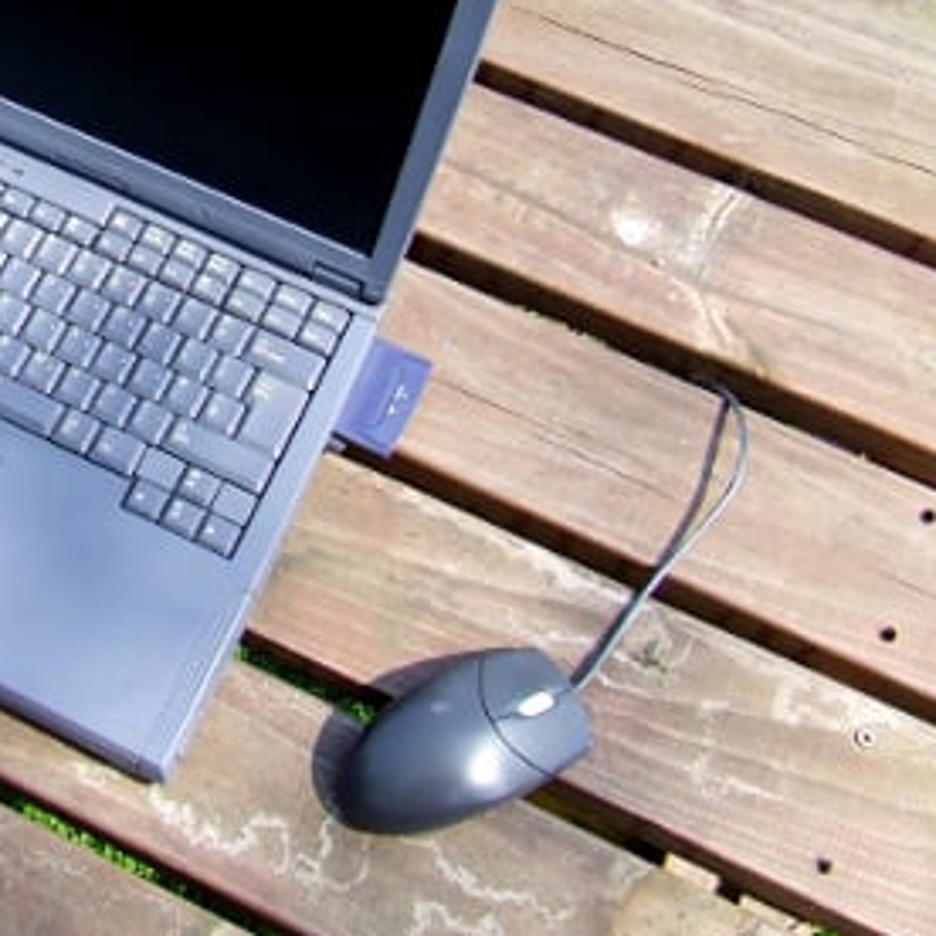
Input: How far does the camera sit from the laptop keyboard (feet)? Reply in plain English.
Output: The estimated depth of the laptop keyboard from the camera is 4.4 feet.
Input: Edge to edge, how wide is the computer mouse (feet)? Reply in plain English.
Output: The true width of the computer mouse is 0.2 feet.
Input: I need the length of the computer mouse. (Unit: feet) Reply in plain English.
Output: Measured along its longest side, the computer mouse is about 0.4 feet.
